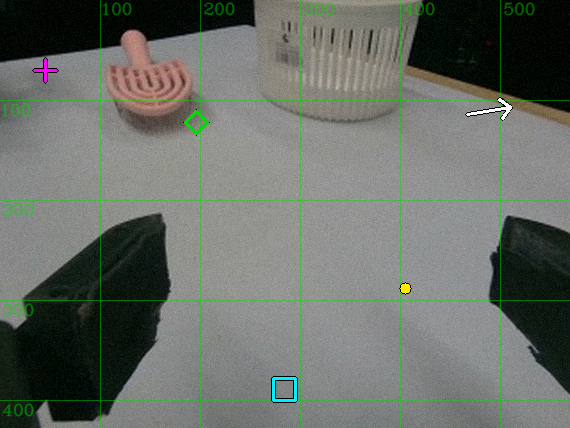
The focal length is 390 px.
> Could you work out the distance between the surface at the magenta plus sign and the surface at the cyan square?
0.483 m.
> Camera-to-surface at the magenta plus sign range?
0.462 m.
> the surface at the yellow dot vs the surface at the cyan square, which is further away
The surface at the yellow dot.
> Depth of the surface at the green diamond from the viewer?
0.361 m.
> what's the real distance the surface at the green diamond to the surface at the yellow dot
0.247 m.
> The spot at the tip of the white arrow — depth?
0.420 m.
